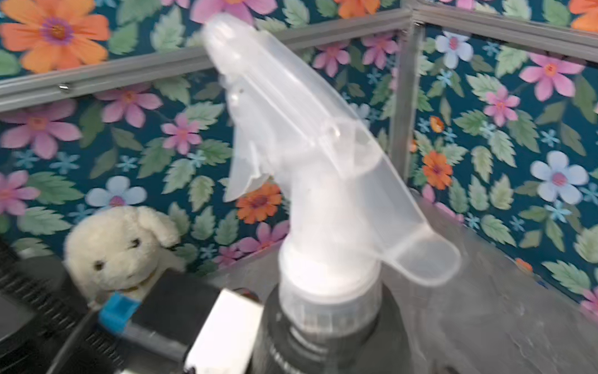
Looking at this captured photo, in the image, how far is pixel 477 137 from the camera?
74.1 cm

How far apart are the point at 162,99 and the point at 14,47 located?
192 mm

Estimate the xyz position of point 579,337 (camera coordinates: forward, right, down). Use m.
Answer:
(0.604, 0.450, 0.224)

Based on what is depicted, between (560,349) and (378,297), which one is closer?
(378,297)

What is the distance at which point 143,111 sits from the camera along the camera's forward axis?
0.585m

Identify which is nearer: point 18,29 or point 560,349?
point 18,29

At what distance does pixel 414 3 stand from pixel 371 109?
218mm

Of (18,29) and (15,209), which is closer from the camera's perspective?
(18,29)

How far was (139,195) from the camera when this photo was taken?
64.1cm

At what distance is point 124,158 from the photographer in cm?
60.0

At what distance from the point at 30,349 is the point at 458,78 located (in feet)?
2.514

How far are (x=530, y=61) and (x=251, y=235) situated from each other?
0.598 meters

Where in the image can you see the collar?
(328, 296)

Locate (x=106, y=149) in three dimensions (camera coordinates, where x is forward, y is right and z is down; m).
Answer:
(0.580, -0.296, -0.055)

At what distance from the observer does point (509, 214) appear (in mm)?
729

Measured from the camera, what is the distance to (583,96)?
0.559 metres

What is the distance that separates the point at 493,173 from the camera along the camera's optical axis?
2.406 feet

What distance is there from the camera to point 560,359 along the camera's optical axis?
0.576 metres
